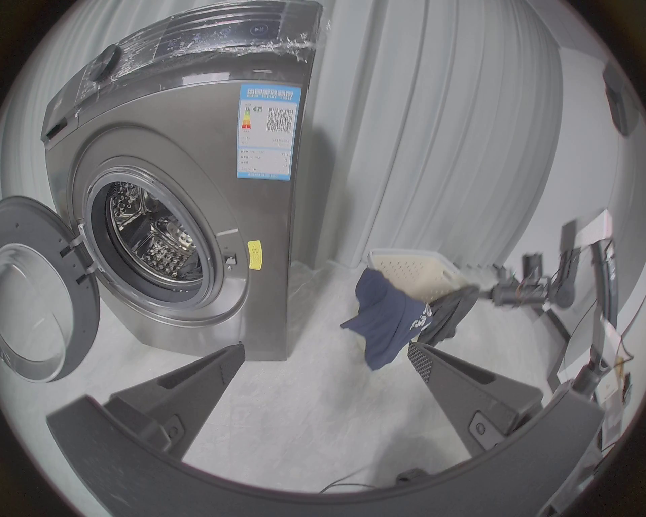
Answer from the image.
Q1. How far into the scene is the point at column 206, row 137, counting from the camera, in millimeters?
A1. Along the camera's viewing axis, the point at column 206, row 137 is 155 millimeters out.

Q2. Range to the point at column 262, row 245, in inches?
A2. Seen from the camera, the point at column 262, row 245 lies at a depth of 10.1 inches.

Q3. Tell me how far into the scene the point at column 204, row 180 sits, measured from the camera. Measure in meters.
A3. From the lens, the point at column 204, row 180 is about 0.190 meters away.

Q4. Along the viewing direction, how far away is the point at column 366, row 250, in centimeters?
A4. From where the picture was taken, the point at column 366, row 250 is about 105.2 centimeters away.

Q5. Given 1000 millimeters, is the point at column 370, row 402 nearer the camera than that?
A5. yes

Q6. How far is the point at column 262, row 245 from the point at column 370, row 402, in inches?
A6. In the real scene, the point at column 262, row 245 and the point at column 370, row 402 are separated by 24.3 inches, point to point.

